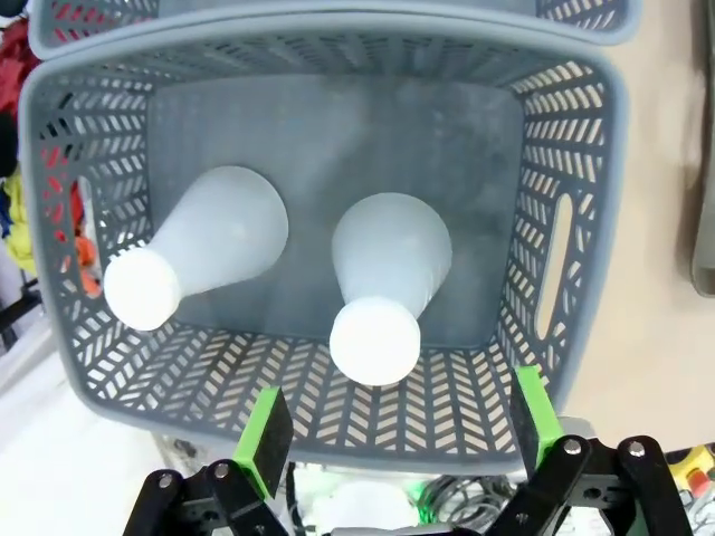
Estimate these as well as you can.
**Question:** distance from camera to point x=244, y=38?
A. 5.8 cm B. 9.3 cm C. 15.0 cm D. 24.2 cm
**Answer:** C.

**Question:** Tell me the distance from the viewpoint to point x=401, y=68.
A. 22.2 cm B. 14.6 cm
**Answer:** A.

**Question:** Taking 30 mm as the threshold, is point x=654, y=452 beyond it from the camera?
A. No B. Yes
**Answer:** B.

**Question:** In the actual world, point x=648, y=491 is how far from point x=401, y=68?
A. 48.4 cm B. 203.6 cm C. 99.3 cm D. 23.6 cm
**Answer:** D.

